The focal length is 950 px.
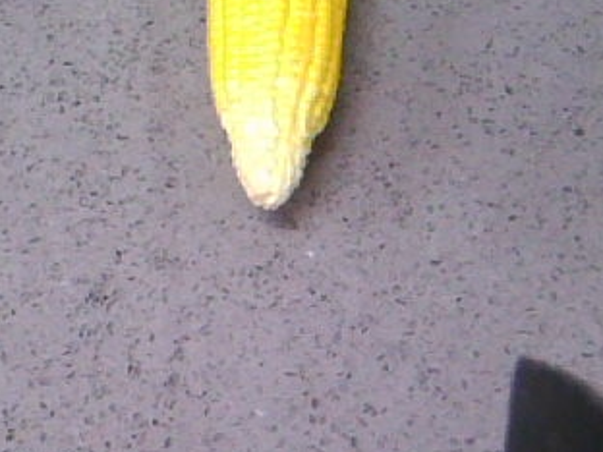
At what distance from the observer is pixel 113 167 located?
0.312 meters

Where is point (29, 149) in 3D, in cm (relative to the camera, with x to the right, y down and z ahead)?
(-9.1, -2.6, 31.3)

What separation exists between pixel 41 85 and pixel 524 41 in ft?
0.569

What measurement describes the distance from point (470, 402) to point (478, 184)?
0.249 ft

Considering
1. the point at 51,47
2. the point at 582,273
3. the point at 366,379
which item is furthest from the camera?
the point at 51,47

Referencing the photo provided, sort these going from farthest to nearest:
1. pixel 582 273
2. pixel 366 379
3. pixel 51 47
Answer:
pixel 51 47
pixel 582 273
pixel 366 379

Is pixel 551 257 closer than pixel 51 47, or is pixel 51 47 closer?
pixel 551 257

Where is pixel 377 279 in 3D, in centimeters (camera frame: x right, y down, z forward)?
(2.3, 1.6, 29.7)

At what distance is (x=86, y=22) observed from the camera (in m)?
0.345

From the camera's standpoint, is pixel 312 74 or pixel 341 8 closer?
pixel 312 74

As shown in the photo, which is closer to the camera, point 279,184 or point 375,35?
point 279,184

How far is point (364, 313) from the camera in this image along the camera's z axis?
0.953 ft

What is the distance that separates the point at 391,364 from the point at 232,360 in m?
0.046

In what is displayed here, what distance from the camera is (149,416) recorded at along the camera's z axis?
26.8 cm

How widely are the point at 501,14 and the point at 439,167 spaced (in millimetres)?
75

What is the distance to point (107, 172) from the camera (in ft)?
1.018

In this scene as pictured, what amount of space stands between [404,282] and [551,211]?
0.182ft

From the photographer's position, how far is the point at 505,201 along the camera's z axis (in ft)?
1.035

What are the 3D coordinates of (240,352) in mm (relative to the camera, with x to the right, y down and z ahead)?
(-18, 37, 281)

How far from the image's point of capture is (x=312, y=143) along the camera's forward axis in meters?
0.323

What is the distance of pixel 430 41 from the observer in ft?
1.149

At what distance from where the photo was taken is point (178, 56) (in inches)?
13.36

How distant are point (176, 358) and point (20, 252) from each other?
0.202ft
